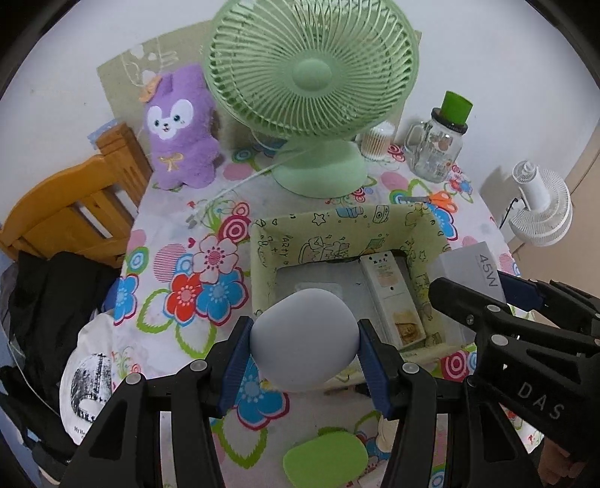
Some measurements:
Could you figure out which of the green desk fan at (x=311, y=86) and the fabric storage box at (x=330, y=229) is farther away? The fabric storage box
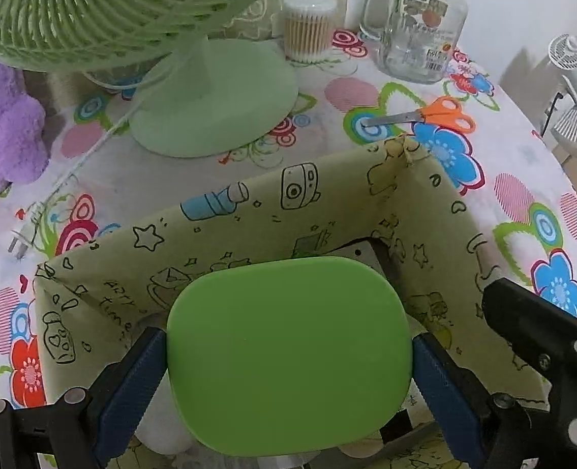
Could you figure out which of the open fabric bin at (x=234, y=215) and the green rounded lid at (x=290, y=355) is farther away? The open fabric bin
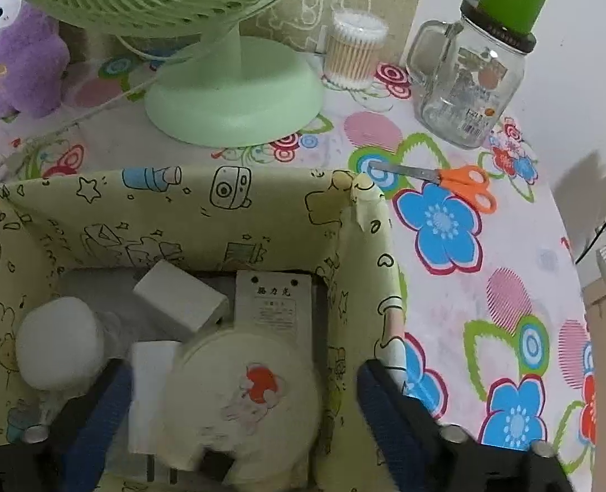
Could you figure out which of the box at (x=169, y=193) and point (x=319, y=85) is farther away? Point (x=319, y=85)
